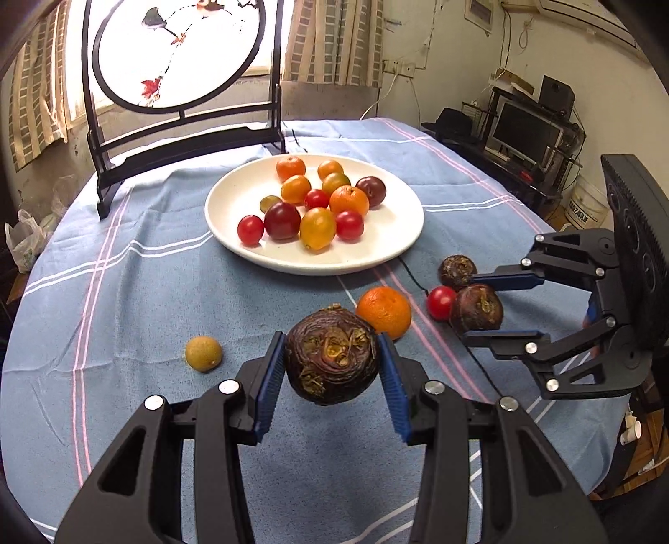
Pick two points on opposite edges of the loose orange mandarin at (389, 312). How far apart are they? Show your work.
Actual span ~ 4.4 cm
Edges: (366, 291), (408, 329)
Span in pixels = sqrt((408 - 366)**2 + (329 - 291)**2) = 57 px
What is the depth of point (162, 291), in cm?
20.8
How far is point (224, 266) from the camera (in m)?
0.238
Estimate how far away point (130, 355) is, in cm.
15.5
